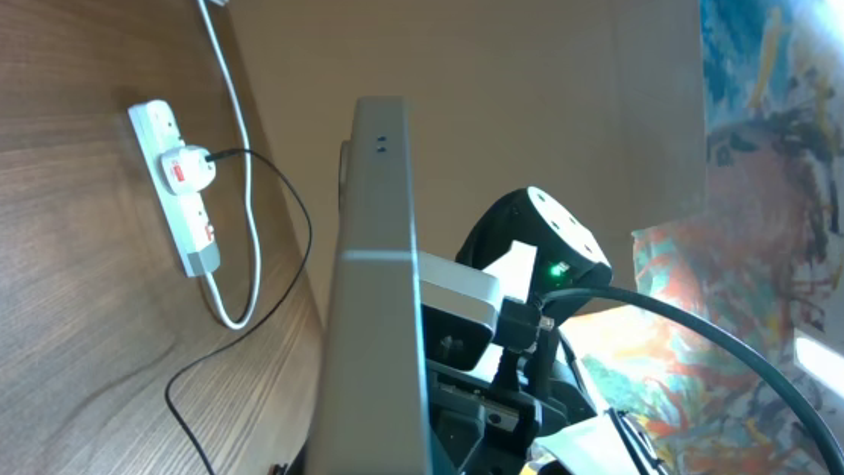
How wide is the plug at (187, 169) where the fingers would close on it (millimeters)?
59 mm

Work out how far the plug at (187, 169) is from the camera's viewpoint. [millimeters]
528 mm

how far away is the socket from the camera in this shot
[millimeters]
530 mm

